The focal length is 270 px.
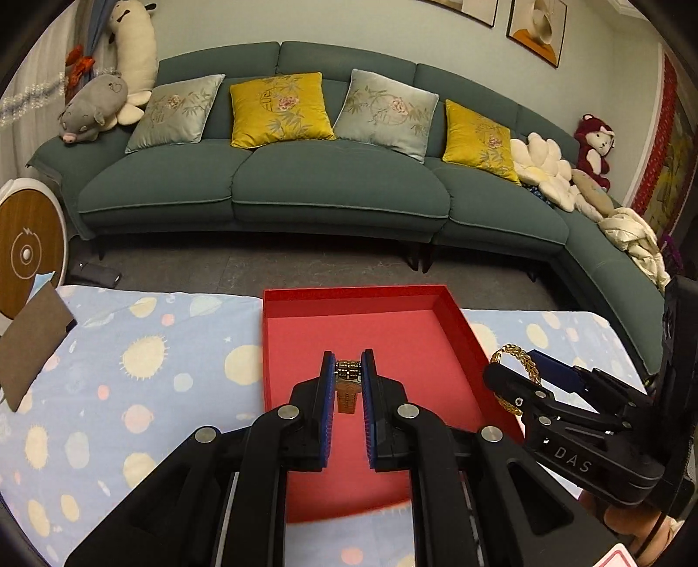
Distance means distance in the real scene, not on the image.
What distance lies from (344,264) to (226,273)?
455 mm

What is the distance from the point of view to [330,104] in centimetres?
99.9

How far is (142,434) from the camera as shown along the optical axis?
187 mm

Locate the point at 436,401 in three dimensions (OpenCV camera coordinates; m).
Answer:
(0.098, 0.124, 0.280)

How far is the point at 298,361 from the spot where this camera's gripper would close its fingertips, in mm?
176

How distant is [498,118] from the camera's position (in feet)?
3.763

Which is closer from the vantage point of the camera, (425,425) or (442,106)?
(425,425)

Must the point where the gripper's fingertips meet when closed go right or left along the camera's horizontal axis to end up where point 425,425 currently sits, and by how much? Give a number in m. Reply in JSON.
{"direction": "right", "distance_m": 0.022}

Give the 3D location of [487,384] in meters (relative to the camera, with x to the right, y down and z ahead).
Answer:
(0.088, 0.059, 0.152)

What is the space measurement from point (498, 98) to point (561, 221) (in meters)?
0.822

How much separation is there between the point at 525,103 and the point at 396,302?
6.038 feet

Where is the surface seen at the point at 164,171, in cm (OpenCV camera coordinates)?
(-61.9, -40.4, 67.4)

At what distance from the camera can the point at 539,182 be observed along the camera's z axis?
1.033 metres

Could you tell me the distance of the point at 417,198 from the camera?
0.807m

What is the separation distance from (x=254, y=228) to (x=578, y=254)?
4.352ft

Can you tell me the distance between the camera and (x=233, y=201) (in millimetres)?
729

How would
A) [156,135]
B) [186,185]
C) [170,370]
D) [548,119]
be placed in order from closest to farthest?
[170,370]
[186,185]
[156,135]
[548,119]

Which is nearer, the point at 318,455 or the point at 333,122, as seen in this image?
the point at 318,455

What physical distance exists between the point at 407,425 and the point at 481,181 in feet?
3.661

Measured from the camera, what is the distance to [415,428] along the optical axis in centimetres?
6.8

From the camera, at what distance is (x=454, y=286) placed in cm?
106.0

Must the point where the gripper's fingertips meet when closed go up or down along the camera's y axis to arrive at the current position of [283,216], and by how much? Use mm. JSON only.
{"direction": "up", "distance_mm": 264}

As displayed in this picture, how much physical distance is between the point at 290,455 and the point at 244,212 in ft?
2.658

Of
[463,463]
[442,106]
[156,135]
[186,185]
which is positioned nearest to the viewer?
[463,463]

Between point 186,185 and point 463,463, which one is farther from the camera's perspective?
point 186,185

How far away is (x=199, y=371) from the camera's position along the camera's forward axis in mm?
257

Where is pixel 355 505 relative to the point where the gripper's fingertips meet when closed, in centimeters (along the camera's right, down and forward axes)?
(0.5, 15.7, 5.8)
